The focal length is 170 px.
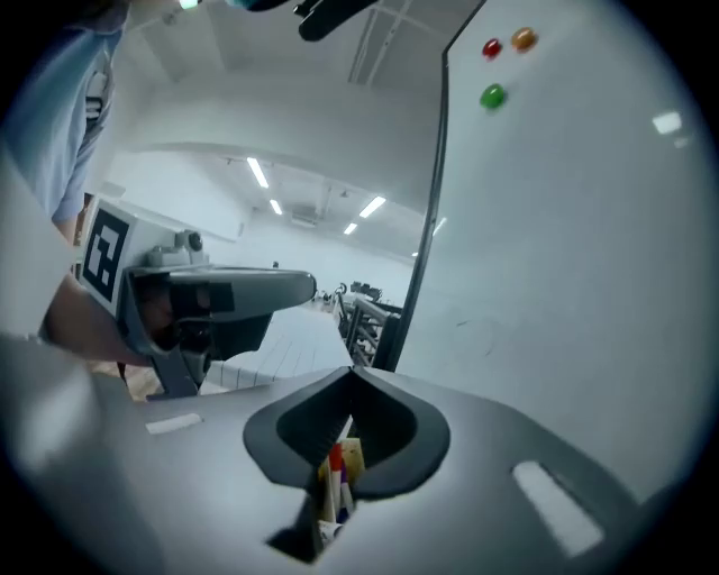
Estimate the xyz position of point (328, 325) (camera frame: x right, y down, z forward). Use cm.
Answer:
(-24.5, 34.7, 141.0)

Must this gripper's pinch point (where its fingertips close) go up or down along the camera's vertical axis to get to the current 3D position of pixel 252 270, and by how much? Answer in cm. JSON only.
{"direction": "up", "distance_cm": 6.3}

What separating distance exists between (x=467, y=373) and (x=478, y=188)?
0.139 meters

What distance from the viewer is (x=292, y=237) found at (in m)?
4.932

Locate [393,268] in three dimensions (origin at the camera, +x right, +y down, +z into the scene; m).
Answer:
(1.134, -0.483, 5.208)

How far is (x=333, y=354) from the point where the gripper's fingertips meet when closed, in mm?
868

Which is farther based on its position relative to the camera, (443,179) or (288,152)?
(288,152)

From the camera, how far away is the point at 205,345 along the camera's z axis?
0.366ft

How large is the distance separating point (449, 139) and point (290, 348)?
944mm

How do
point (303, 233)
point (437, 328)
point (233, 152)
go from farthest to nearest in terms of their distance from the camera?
1. point (303, 233)
2. point (233, 152)
3. point (437, 328)

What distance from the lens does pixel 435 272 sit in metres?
0.151

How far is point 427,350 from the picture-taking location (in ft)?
0.439

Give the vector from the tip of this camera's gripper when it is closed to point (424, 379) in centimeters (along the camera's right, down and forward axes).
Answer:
(6.3, 2.7, 2.0)

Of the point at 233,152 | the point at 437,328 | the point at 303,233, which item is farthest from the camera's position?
the point at 303,233

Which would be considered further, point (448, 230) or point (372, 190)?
point (372, 190)

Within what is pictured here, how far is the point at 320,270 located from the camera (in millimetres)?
5065

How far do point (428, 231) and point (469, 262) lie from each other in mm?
75

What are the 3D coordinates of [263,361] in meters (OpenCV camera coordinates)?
(-0.391, 0.320, 0.619)

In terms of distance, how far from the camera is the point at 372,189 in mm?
1667

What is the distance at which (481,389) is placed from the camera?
2.98 inches

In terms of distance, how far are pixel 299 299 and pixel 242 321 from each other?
64 mm

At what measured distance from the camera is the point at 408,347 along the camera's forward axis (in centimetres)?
16.3

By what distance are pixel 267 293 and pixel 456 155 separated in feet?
0.731

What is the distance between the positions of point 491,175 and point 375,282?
5117mm

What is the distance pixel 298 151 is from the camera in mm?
1348

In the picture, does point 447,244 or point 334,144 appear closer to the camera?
point 447,244

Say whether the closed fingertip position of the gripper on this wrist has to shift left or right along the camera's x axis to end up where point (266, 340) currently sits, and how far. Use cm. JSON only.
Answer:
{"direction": "left", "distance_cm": 46.6}
